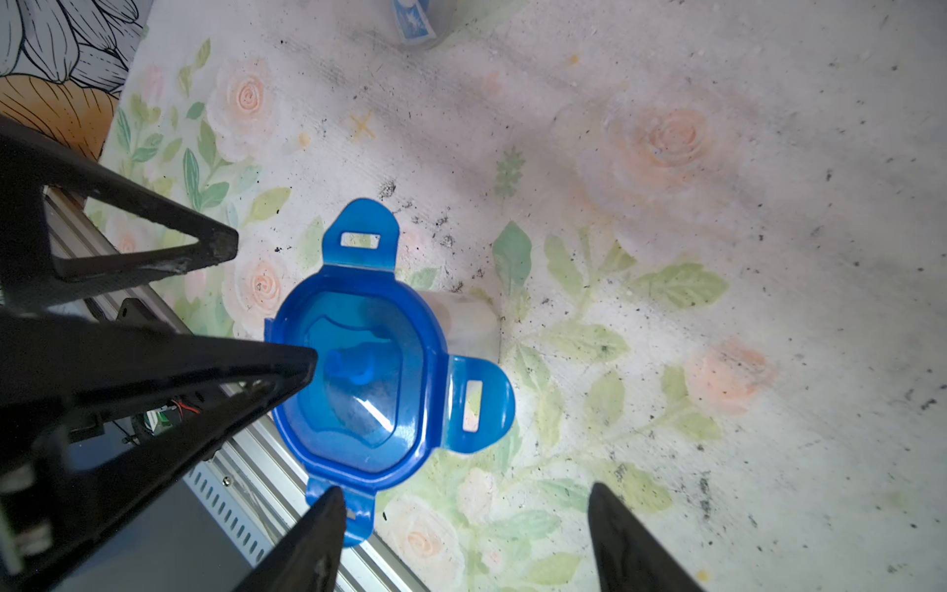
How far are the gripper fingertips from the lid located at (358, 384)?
7.0 centimetres
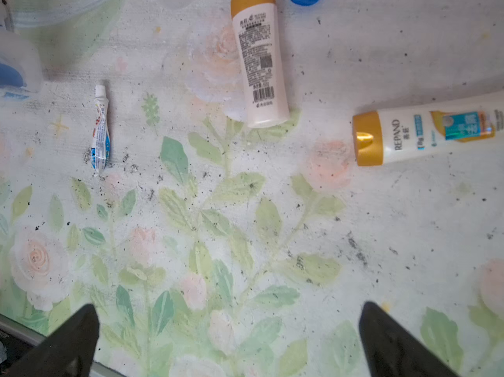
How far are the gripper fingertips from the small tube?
27.3 centimetres
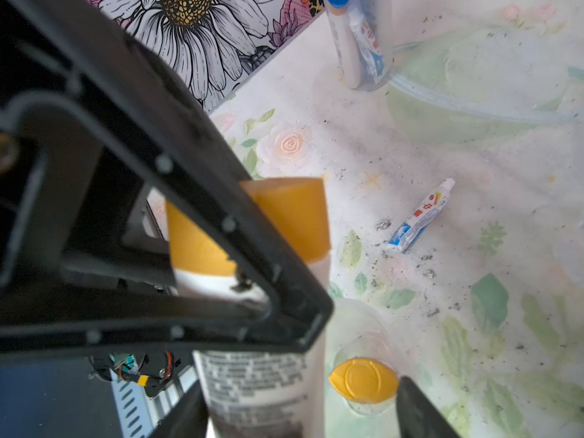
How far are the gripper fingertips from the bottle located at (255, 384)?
3.2 centimetres
